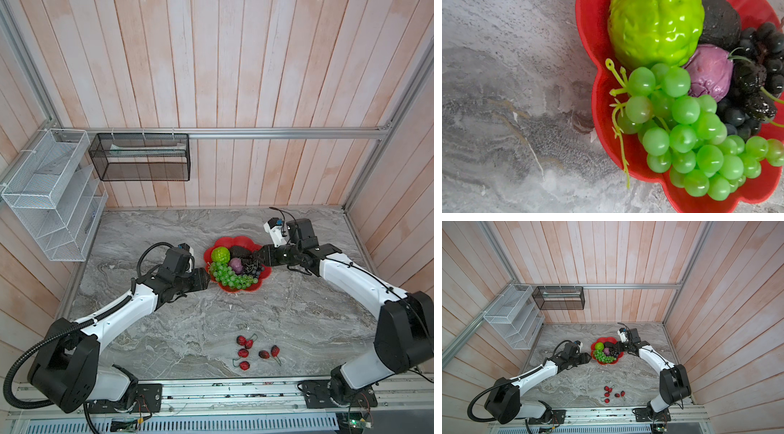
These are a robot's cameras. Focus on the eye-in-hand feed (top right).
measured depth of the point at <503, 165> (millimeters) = 177
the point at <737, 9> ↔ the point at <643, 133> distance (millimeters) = 193
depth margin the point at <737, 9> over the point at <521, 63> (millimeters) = 64
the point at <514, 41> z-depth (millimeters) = 198
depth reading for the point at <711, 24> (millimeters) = 213
